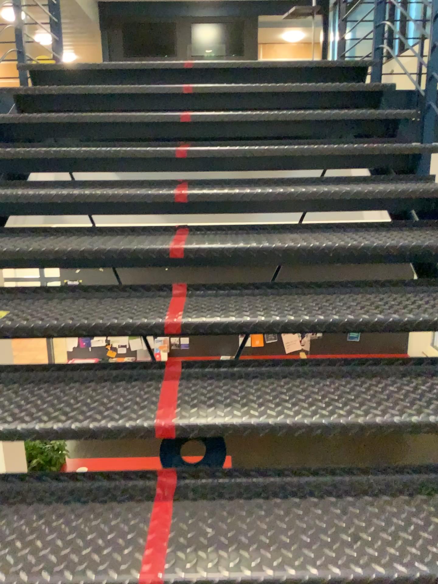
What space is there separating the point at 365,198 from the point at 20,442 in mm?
1619

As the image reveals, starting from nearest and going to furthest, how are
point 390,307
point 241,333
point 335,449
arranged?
point 335,449 < point 241,333 < point 390,307

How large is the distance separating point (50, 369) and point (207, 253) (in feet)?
2.12

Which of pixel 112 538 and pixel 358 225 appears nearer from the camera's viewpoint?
pixel 112 538

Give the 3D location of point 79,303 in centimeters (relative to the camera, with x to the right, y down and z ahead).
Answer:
(-46, 6, 161)

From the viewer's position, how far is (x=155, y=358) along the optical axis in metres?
1.41

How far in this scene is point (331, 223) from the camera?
1.97 meters

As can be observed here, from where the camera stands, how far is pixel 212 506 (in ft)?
3.70

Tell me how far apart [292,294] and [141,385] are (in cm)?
60

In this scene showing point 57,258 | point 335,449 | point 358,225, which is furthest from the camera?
point 358,225

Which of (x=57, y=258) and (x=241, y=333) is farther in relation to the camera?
(x=57, y=258)

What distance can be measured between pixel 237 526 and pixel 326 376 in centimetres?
52

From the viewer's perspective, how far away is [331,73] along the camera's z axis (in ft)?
9.16

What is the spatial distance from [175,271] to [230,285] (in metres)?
0.21

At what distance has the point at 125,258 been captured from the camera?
1.71 meters

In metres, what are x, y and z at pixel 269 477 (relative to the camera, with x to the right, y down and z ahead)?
(0.13, 0.48, 1.23)

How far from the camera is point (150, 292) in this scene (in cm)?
170

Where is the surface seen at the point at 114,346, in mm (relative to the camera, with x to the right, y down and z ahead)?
(-307, 180, 1426)

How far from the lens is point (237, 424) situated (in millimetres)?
1192

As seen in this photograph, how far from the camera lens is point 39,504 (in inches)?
45.2

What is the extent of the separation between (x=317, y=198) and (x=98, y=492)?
4.80 ft

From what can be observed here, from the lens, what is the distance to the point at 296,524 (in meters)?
1.07

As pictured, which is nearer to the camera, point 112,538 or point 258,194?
point 112,538
